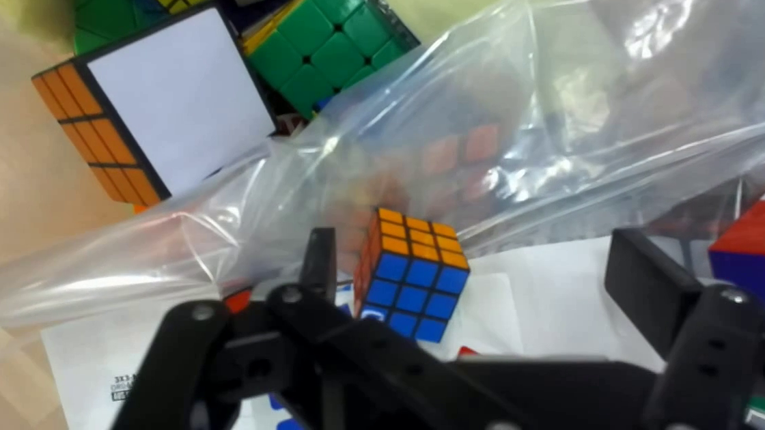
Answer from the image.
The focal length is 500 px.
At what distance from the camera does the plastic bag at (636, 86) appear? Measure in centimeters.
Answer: 17.8 centimeters
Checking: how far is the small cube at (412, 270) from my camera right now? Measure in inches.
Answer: 6.0 inches
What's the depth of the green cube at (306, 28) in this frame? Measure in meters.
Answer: 0.209 meters
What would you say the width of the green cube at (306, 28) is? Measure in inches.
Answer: 0.7 inches
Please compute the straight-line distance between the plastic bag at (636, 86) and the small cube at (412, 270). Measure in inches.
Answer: 4.1 inches
